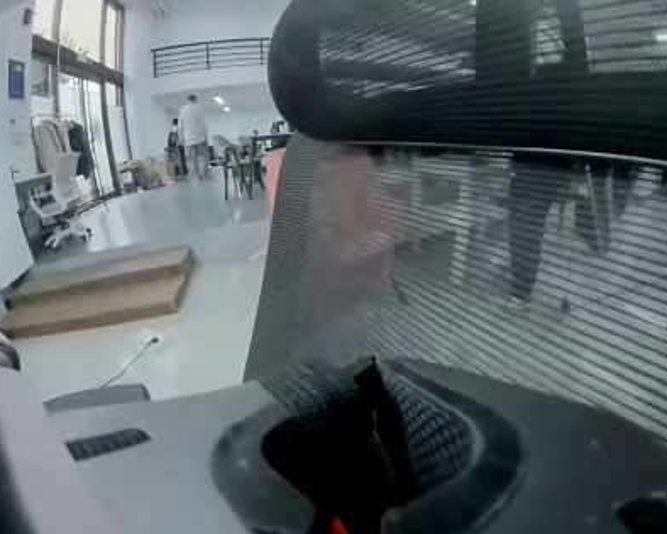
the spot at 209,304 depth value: 165.9 cm
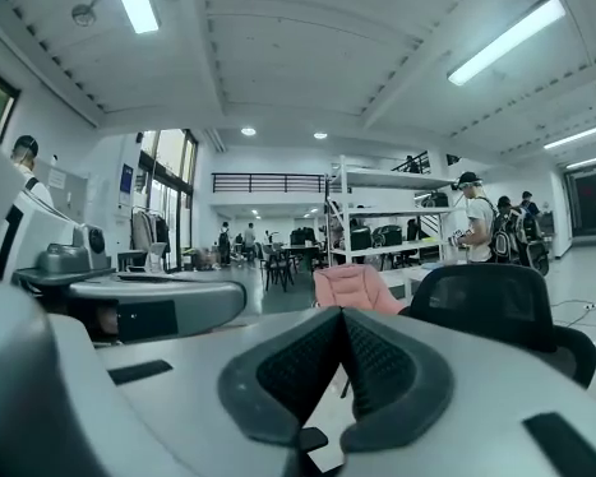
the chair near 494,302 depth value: 27.3 cm
